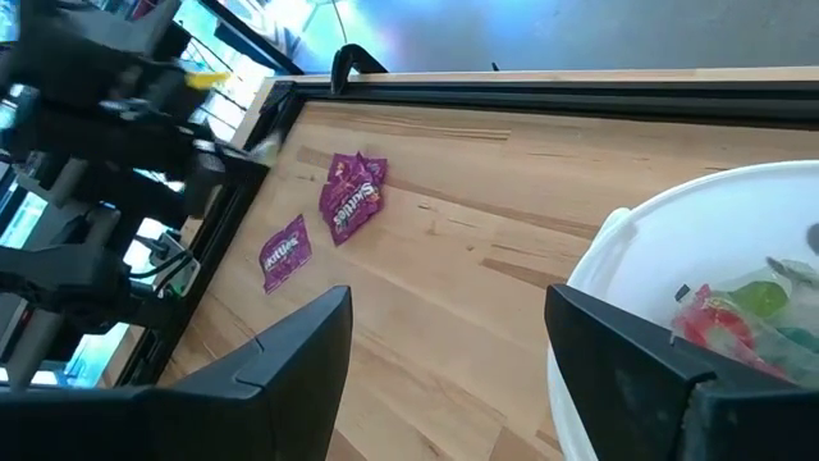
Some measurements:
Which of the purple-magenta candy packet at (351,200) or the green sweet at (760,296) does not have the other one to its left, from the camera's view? the purple-magenta candy packet
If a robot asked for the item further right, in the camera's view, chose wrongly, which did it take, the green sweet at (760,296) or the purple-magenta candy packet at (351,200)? the purple-magenta candy packet
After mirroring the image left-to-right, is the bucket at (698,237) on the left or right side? left
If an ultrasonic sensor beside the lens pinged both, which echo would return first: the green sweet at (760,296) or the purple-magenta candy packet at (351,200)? the green sweet
